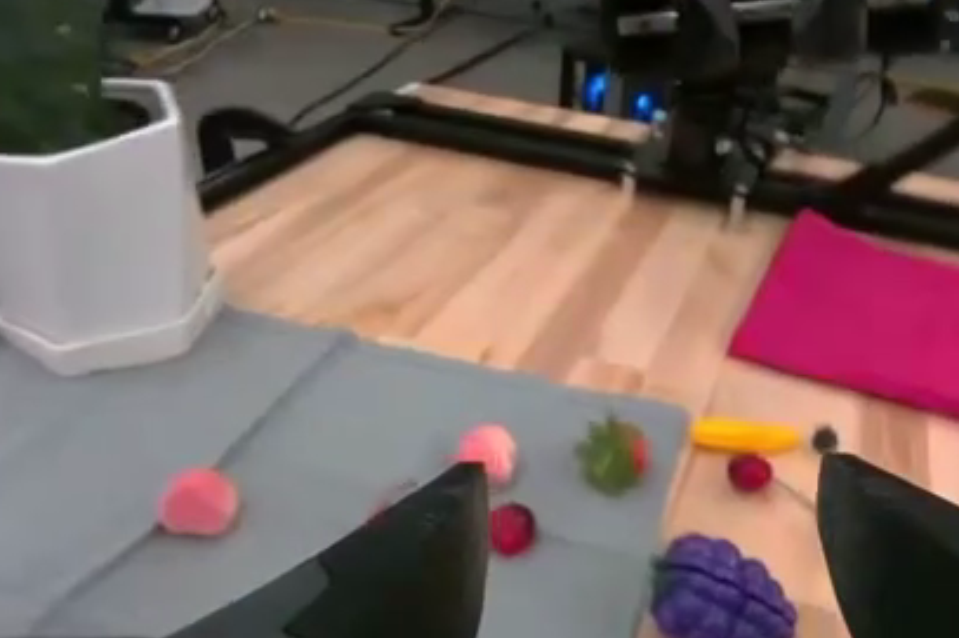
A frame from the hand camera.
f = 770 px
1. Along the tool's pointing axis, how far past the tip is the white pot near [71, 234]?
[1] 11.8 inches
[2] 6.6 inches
1
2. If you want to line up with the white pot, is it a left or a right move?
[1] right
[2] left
2
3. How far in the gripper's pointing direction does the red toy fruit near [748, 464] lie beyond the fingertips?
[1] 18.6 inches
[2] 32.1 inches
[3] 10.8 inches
3
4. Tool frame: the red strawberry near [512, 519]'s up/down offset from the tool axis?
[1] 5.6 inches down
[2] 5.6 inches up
1
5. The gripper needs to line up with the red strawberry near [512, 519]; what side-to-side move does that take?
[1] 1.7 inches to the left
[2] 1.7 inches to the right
1
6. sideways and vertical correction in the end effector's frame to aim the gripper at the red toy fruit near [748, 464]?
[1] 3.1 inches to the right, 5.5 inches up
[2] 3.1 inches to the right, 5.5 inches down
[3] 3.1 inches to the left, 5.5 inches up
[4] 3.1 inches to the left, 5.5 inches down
2
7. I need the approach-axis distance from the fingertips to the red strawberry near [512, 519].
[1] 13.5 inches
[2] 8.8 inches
2
